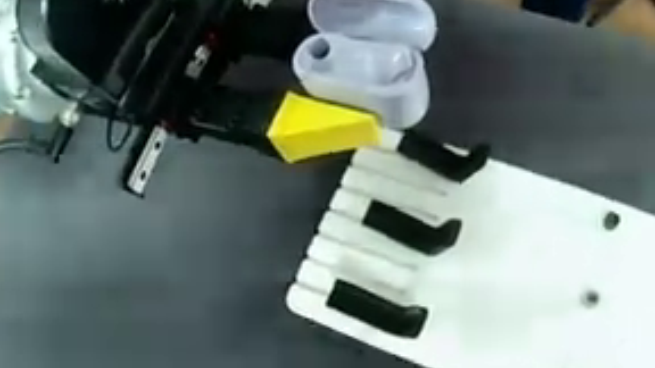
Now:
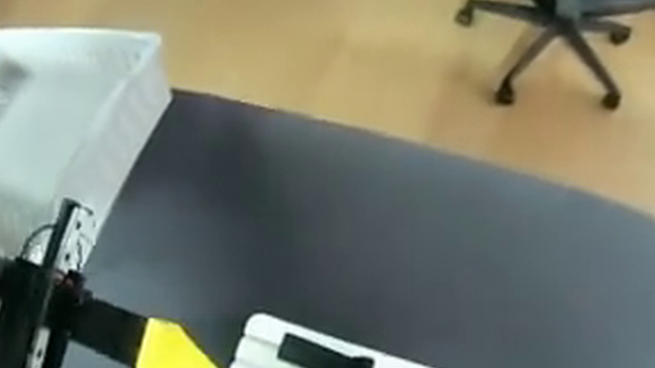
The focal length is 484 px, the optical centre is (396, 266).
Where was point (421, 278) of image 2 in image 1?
[529, 103]
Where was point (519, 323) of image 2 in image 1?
[620, 147]
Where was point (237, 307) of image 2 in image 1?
hidden
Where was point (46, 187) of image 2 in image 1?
hidden
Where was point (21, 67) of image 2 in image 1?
out of view
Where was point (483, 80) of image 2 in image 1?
hidden
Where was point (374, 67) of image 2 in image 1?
hidden
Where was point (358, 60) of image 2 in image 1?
hidden
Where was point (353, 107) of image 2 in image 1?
hidden
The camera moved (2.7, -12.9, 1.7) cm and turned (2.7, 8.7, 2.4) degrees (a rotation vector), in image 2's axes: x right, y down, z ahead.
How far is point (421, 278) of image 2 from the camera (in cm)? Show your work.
Match in image 1: (529, 103)
Lens distortion: too large to triangulate
Depth ≈ 37.2 cm
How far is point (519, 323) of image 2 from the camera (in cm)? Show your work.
Match in image 1: (620, 147)
Lens distortion: too large to triangulate
Depth ≈ 35.9 cm
